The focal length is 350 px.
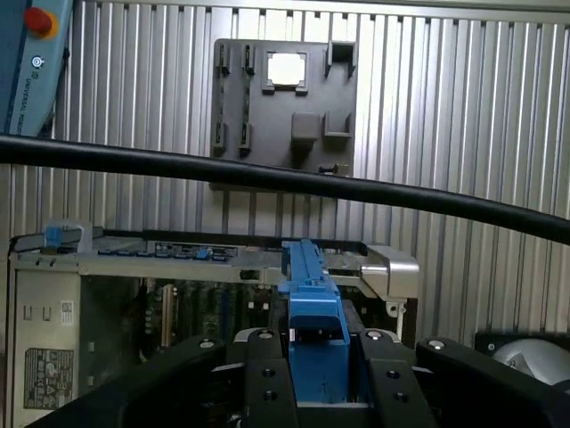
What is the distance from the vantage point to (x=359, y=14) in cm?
50.4

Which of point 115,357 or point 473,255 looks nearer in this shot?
point 115,357

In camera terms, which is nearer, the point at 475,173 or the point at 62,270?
the point at 62,270

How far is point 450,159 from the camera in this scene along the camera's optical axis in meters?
0.509

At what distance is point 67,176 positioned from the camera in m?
0.516

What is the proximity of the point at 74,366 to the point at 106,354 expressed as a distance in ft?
0.187

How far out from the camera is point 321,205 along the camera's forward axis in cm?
51.5

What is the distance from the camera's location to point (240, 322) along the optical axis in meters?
0.503

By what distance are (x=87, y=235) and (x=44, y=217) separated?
0.196 m

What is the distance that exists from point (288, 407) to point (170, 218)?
47.3 centimetres

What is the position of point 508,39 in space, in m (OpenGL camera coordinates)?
(0.328, 0.261, -0.507)

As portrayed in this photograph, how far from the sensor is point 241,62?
0.476 metres

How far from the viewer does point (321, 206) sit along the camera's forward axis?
515 mm

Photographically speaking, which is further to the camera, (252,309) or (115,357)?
(252,309)

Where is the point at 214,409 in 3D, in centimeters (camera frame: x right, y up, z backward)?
(-2.1, -5.6, -10.2)

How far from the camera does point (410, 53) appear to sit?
50.5 cm

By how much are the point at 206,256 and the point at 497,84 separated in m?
0.478
